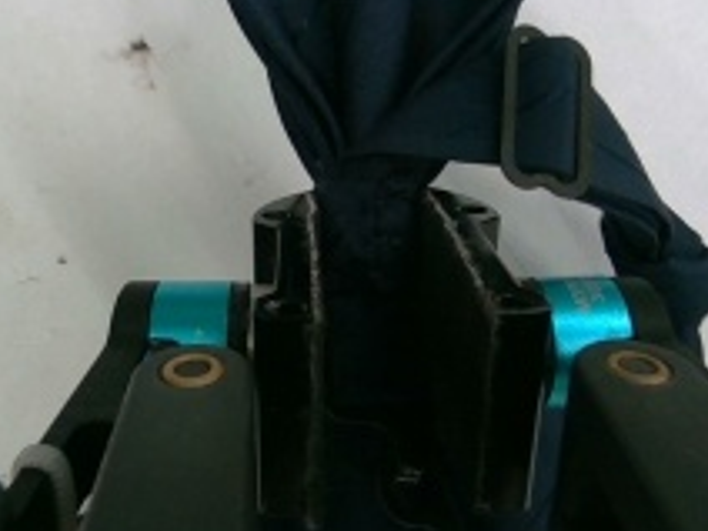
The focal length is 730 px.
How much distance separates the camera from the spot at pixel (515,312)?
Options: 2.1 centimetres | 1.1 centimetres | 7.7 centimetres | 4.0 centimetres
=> 7.7 centimetres
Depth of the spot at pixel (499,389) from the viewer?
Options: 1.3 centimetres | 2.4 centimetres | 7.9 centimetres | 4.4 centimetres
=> 7.9 centimetres
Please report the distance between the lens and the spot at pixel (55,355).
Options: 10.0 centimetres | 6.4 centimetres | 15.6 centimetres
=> 15.6 centimetres
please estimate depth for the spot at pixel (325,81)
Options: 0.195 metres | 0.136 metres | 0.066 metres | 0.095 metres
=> 0.095 metres
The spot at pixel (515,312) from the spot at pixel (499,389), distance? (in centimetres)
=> 0.9 centimetres.
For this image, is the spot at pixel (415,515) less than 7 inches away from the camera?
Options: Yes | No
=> Yes
